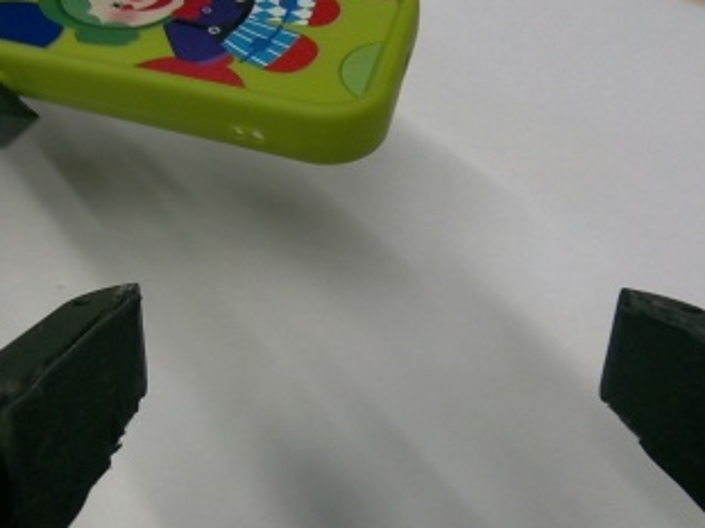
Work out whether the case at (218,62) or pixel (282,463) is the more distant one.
pixel (282,463)
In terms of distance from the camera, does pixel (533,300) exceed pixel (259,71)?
yes
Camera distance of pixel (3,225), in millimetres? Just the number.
176
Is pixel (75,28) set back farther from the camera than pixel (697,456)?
yes
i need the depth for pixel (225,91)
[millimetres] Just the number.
107
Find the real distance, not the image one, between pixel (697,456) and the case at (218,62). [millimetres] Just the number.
118
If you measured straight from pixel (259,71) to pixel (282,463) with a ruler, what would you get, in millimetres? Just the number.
103
